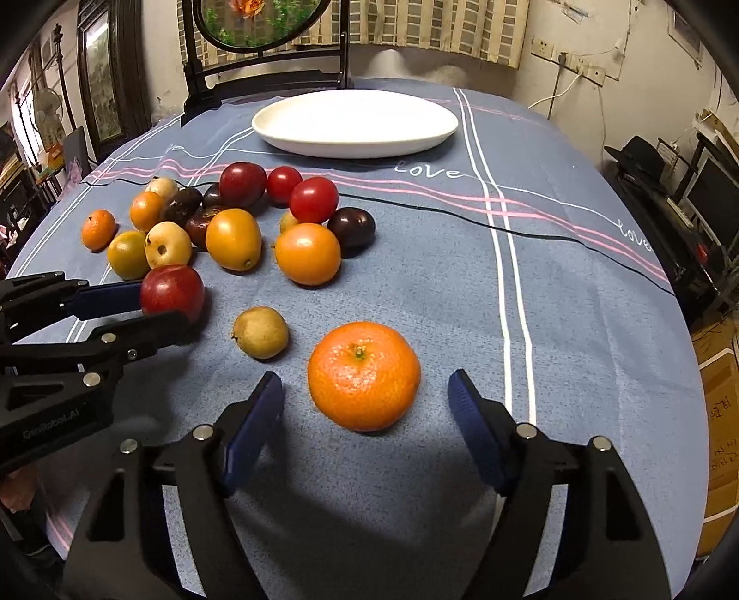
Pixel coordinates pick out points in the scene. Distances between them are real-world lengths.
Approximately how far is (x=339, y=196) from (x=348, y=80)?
1.306 ft

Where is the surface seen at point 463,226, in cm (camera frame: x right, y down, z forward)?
(7.2, -5.5, 19.5)

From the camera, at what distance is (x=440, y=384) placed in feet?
0.42

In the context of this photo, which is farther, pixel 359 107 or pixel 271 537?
pixel 359 107

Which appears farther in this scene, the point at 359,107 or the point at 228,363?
the point at 359,107

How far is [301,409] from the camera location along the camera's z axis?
12.1 cm

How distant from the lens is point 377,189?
0.22 meters

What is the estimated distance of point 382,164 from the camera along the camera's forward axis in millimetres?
257

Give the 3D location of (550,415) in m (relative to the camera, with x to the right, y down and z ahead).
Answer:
(0.092, 0.057, 0.112)

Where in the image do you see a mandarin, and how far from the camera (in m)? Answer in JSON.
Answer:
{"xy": [364, 375], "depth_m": 0.098}

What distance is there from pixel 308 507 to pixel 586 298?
0.679 ft

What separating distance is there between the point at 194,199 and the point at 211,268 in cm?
7.2

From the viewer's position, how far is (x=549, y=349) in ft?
0.45

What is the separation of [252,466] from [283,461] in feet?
0.12

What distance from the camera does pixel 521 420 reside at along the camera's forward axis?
0.11 meters

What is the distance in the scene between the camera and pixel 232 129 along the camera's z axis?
0.34 metres

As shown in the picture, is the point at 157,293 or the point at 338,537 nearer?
the point at 338,537

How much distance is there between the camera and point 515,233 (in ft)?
0.63
